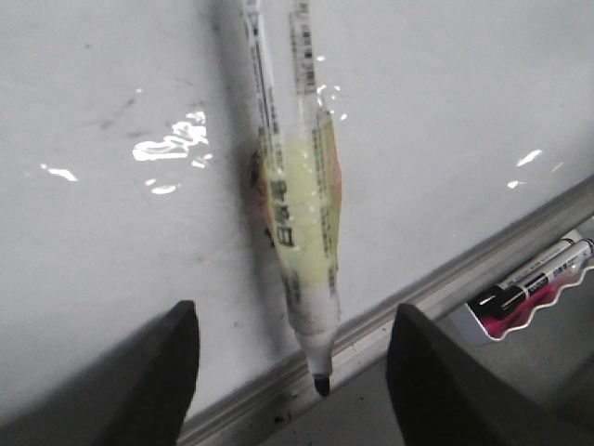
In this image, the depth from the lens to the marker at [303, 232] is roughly 12.2cm.
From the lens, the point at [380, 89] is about 15.7cm away.
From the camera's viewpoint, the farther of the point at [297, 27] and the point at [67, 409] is the point at [297, 27].
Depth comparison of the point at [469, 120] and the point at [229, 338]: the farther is the point at [469, 120].
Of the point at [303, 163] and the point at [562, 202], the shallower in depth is the point at [303, 163].
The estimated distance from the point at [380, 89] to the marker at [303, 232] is 6.5cm.
